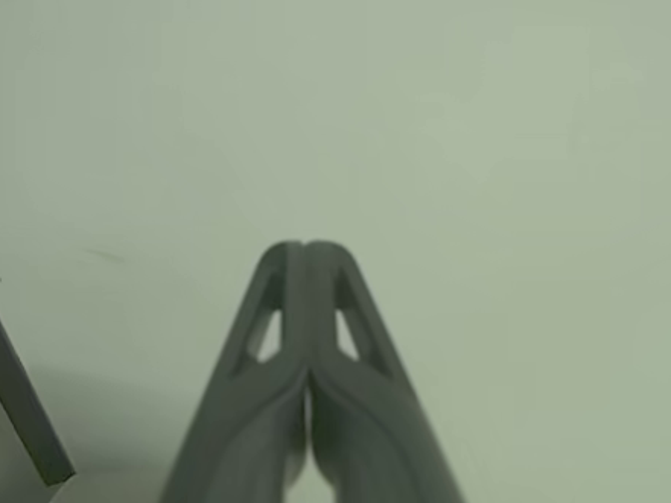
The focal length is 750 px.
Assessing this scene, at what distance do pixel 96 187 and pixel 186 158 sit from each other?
0.295ft

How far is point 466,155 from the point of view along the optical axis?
592 millimetres

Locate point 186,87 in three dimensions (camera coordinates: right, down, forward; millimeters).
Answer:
(-116, -129, 576)

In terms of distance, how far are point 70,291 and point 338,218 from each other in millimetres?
278

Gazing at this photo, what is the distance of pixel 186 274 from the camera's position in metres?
0.694

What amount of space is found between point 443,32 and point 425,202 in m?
0.150

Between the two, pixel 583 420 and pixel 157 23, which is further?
pixel 583 420

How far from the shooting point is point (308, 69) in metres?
0.558

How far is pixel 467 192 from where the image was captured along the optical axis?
2.014 feet

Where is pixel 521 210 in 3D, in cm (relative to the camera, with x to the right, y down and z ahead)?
(15.4, -3.4, 61.8)

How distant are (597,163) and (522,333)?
7.40 inches

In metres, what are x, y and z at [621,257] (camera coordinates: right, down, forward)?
(0.240, 0.005, 0.632)

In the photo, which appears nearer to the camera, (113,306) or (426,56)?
(426,56)

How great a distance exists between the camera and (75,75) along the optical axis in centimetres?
57.7

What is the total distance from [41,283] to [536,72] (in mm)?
494

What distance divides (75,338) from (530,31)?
527mm

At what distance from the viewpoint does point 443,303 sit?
2.258ft

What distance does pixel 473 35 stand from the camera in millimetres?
530

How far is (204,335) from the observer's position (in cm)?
74.0

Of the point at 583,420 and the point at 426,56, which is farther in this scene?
the point at 583,420

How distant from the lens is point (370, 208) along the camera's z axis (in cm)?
63.2
